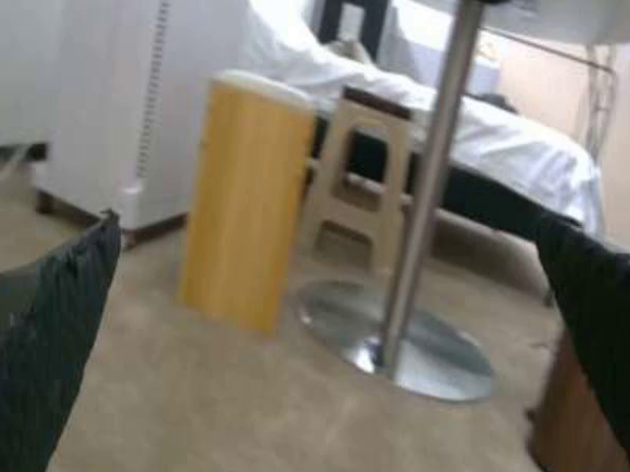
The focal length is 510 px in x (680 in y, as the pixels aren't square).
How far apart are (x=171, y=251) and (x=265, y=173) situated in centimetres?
38.6

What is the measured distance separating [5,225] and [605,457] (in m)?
1.21

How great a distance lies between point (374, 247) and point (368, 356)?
2.212 ft

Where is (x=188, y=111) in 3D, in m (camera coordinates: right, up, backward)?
(-0.306, 0.224, -1.216)

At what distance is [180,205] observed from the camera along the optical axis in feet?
4.22

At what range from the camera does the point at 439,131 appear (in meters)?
1.13

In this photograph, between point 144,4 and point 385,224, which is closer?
point 144,4

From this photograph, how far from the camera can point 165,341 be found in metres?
0.87

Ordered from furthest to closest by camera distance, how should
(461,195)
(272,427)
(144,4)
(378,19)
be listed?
(378,19) > (461,195) > (144,4) > (272,427)

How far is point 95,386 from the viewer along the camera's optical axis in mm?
697

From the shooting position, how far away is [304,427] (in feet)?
2.63

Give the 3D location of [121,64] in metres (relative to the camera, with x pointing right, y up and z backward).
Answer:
(-0.402, 0.266, -1.035)

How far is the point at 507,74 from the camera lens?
4654 millimetres

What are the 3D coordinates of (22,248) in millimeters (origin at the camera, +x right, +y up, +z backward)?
(-596, -19, -1005)

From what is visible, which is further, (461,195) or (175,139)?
(461,195)

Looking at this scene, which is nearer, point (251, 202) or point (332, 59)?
point (251, 202)

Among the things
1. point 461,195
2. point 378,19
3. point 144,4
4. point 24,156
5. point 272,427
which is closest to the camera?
point 272,427

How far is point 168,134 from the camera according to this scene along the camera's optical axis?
45.41 inches

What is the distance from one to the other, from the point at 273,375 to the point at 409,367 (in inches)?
14.28

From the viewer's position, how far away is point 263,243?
980 mm

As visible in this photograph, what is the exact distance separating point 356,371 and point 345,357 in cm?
4.5

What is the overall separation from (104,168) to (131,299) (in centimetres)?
26.3

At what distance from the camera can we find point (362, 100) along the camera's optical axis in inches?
71.02
